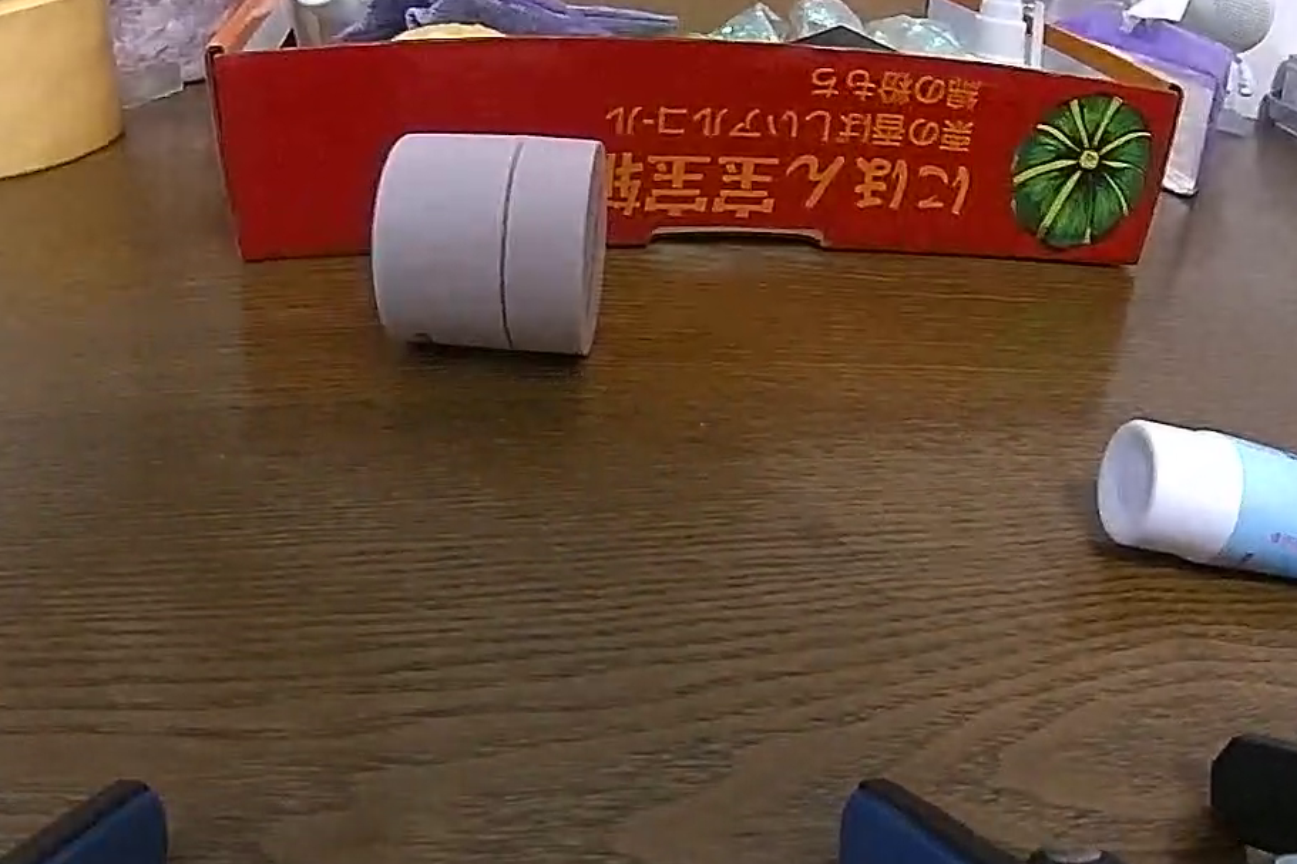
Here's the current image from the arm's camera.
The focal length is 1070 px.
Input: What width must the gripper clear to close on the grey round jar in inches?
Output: 2.2 inches
